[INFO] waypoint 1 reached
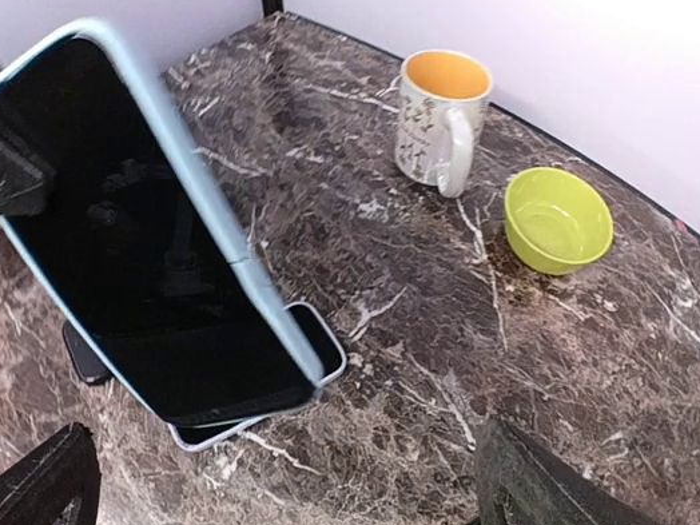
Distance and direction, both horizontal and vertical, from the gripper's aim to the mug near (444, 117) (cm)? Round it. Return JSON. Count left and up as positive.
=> {"left_cm": -14, "up_cm": 1}
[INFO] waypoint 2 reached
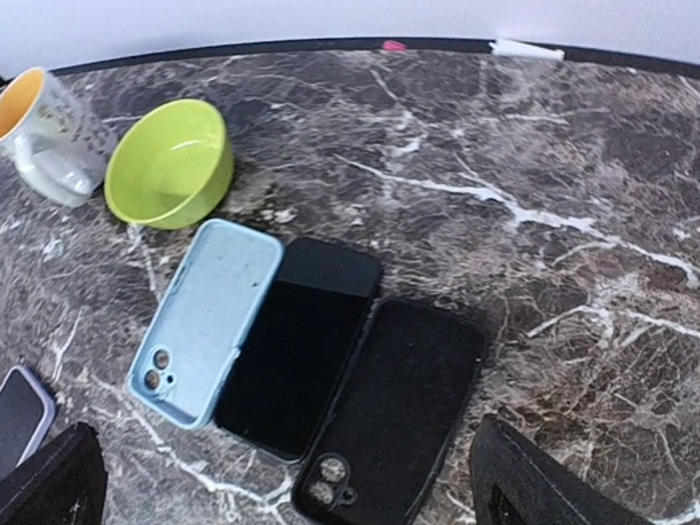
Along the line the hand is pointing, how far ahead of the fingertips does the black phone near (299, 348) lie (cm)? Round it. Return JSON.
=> {"estimate_cm": 16}
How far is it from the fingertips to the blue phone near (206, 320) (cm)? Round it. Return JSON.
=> {"estimate_cm": 24}
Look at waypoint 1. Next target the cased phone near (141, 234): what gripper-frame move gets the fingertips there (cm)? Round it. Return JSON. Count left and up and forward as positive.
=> {"left_cm": 4, "up_cm": 3, "forward_cm": 6}
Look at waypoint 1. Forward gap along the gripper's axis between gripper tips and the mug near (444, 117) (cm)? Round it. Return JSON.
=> {"estimate_cm": 32}
